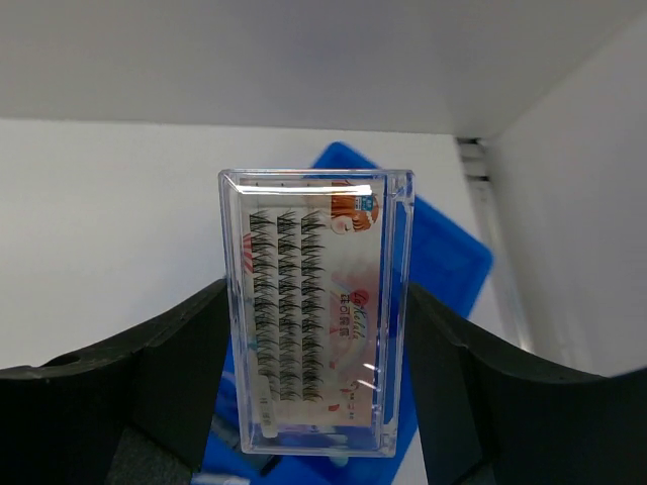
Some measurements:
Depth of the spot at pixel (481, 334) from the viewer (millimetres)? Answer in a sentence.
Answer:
The spot at pixel (481, 334) appears at a camera distance of 93 millimetres.
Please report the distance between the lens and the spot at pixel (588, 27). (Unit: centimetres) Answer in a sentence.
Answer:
Measured from the camera, the spot at pixel (588, 27) is 38.2 centimetres away.
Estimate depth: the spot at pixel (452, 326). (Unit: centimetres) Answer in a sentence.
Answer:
The spot at pixel (452, 326) has a depth from the camera of 9.8 centimetres.
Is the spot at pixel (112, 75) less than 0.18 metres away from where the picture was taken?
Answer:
No
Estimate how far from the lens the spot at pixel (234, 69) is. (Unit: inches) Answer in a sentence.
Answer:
Relative to the camera, the spot at pixel (234, 69) sits at a depth of 14.5 inches.
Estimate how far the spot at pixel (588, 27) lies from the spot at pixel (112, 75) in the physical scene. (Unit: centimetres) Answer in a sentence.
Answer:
The segment joining the spot at pixel (112, 75) and the spot at pixel (588, 27) has a length of 45.2 centimetres.
